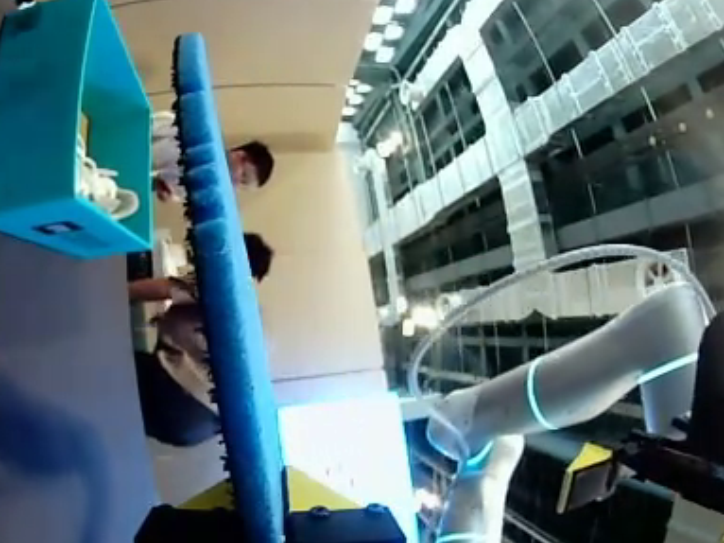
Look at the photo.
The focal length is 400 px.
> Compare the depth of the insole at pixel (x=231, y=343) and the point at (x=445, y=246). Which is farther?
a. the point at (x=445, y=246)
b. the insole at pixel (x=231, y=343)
a. the point at (x=445, y=246)
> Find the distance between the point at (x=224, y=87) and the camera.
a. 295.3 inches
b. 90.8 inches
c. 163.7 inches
b. 90.8 inches
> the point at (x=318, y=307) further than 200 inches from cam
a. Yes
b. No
b. No
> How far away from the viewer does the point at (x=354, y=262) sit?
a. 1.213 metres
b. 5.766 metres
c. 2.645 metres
c. 2.645 metres
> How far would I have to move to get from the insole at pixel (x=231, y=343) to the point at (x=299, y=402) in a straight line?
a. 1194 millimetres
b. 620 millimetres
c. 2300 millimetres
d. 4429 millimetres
c. 2300 millimetres
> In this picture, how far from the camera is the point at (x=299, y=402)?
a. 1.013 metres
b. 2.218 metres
b. 2.218 metres
